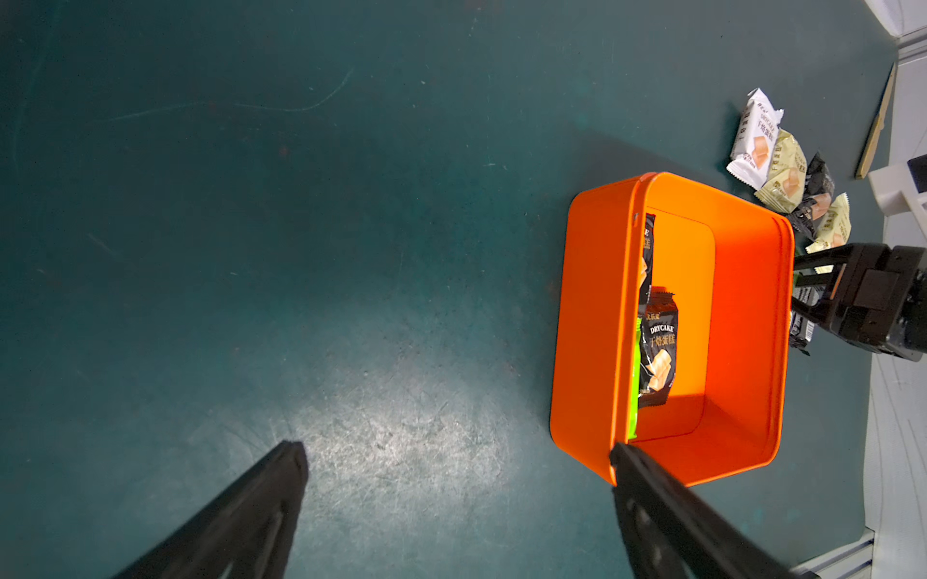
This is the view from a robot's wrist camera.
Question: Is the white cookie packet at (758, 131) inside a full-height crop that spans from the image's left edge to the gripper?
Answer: No.

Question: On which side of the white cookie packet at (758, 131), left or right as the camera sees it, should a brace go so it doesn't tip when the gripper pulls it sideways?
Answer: Left.

